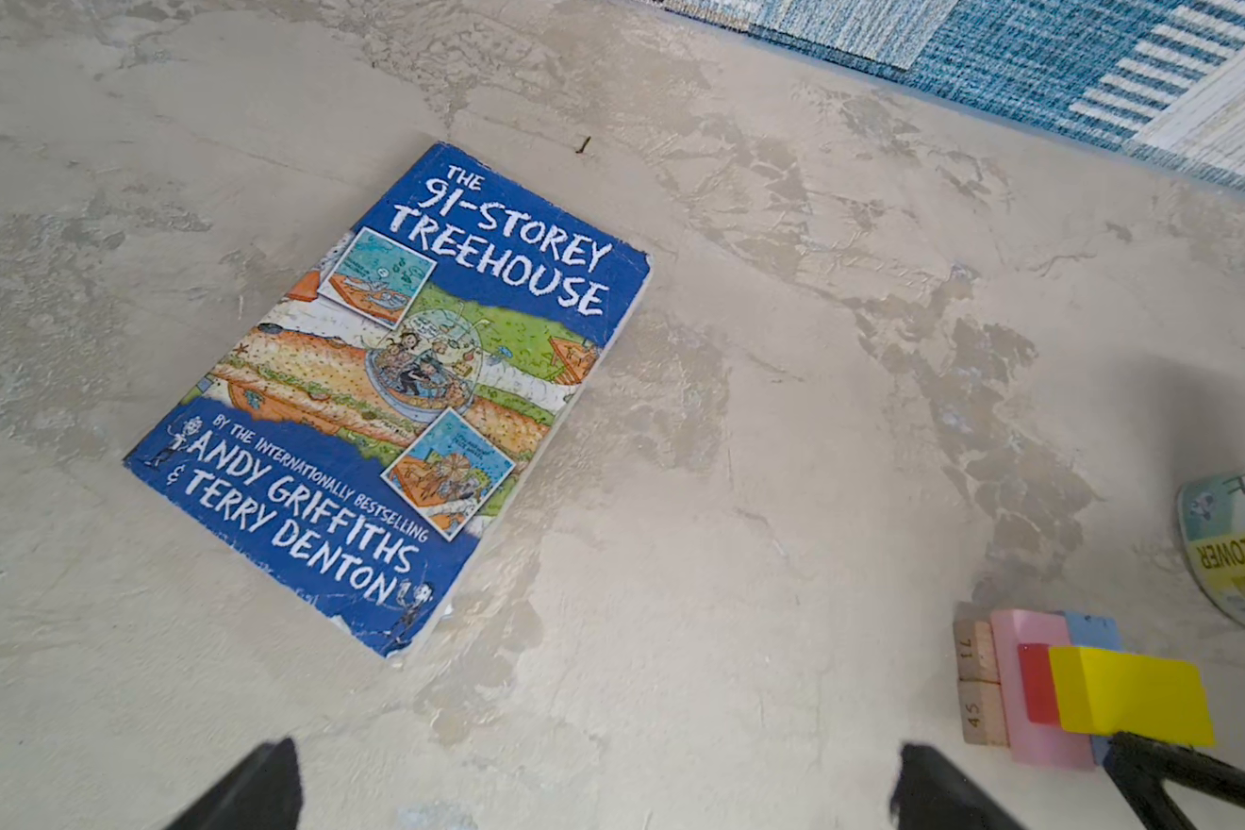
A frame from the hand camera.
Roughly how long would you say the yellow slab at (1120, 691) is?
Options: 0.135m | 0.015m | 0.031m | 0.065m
0.065m
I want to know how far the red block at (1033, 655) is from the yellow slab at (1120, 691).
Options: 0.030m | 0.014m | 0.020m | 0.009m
0.030m
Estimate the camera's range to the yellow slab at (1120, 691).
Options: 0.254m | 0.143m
0.254m
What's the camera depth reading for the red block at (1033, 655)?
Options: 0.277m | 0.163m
0.277m
